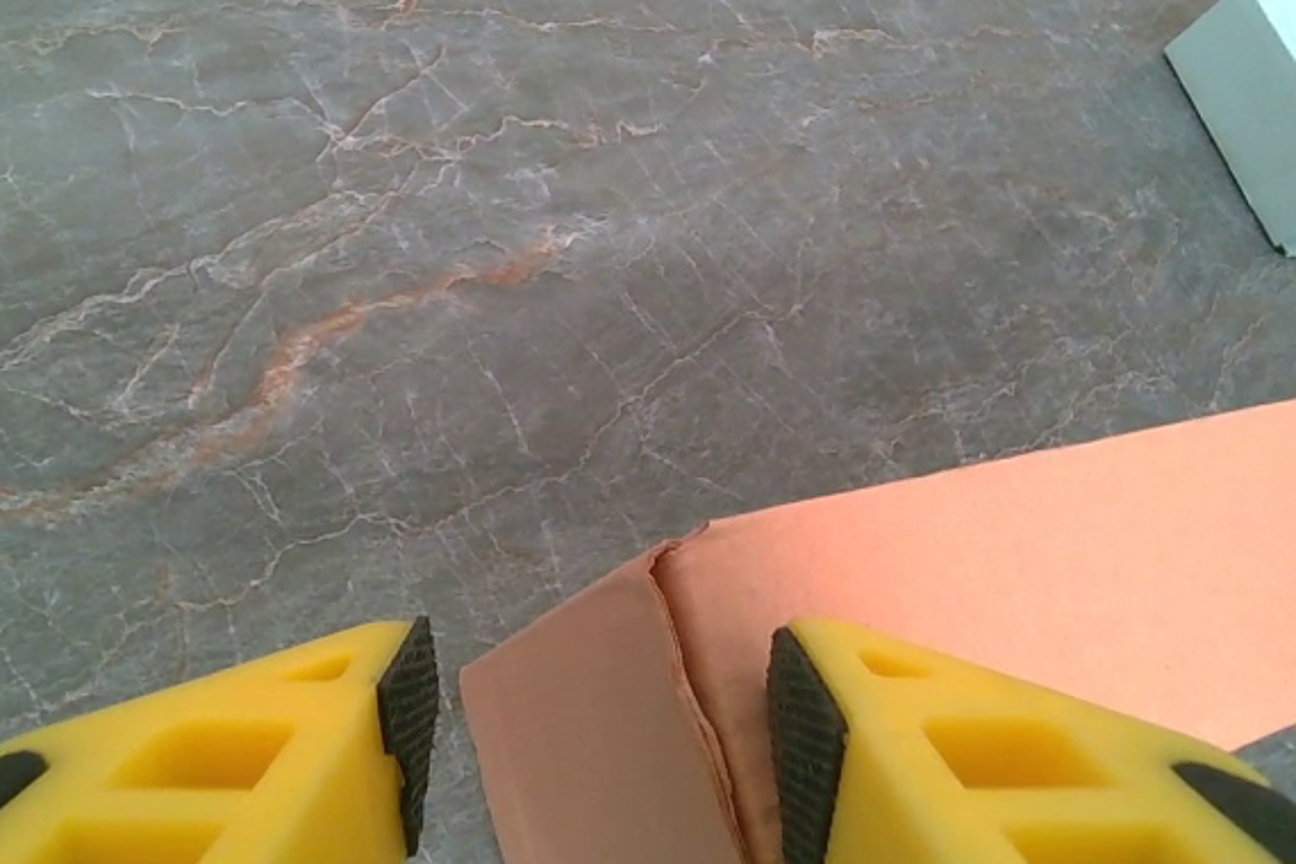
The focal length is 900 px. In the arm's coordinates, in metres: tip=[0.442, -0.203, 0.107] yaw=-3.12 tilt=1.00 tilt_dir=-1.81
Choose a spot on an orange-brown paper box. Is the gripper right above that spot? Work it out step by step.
Orange-brown paper box: pixel (1137, 571)
Where the gripper would land: (420, 733)
Error right in the picture ≈ 0.074 m
Error up in the picture ≈ 0.014 m
Picture right, in the arm's axes = (cos(yaw), sin(yaw)) = (cos(-3.12), sin(-3.12)) = (-1.000, -0.022)
Picture up, in the arm's axes = (-sin(yaw), cos(yaw)) = (0.022, -1.000)
Move = error right × picture right + error up × picture up = 0.074 × (-1.000, -0.022) + 0.014 × (0.022, -1.000) = (-0.074, -0.016) m
Target = tip + move = (0.442, -0.203) + (-0.074, -0.016) = (0.368, -0.219) m
Length of the move = √((-0.074)² + (-0.016)²) = 0.076 m
Lined up (within 0.02 m)? 0.076 ≥ 0.02, so no
